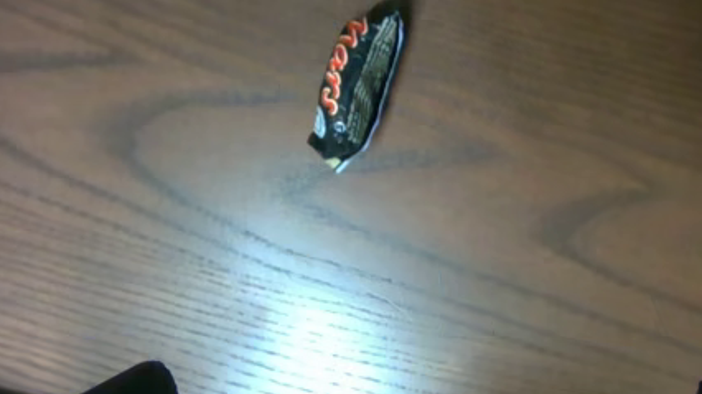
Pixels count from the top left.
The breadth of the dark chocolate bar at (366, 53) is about 1.3in.
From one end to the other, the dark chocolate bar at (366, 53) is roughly 3.4in.
